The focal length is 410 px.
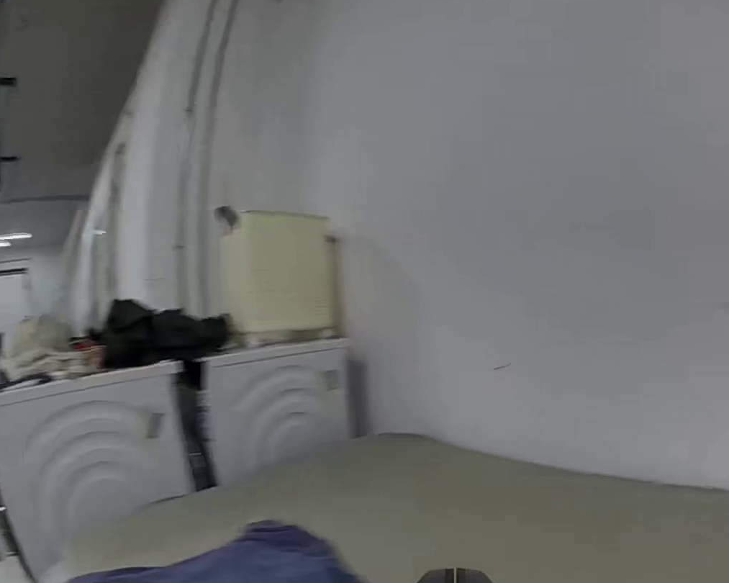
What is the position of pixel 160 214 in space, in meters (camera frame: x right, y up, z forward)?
(-1.034, 0.427, 1.951)

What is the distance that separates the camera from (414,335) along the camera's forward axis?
57.12 inches

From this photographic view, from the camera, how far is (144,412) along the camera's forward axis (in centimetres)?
101.9

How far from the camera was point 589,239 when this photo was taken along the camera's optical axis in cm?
100.0

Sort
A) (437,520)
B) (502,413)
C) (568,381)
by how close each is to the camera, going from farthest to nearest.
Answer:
(502,413), (568,381), (437,520)

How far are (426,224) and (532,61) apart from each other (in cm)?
67.2

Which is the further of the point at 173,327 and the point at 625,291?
the point at 173,327

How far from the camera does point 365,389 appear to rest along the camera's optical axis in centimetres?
164.2

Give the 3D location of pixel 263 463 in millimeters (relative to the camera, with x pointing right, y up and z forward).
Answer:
(-350, -539, 1246)

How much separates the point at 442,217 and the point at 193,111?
159.1 centimetres

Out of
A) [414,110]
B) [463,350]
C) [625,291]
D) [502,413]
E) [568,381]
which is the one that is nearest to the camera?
[625,291]

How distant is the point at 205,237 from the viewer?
6.881 ft

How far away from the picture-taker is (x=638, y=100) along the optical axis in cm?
91.0

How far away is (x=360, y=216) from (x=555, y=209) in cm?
83.1

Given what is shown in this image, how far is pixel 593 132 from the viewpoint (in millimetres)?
1007

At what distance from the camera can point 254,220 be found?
1490mm

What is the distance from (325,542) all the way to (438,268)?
0.957 m

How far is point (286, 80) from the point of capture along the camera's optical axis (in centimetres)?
227.9

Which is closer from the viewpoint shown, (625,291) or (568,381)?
(625,291)

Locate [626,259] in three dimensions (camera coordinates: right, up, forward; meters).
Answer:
(0.663, 0.116, 0.919)

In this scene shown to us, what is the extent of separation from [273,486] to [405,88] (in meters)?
1.492

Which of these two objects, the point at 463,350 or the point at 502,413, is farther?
the point at 463,350

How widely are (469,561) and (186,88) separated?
8.160ft
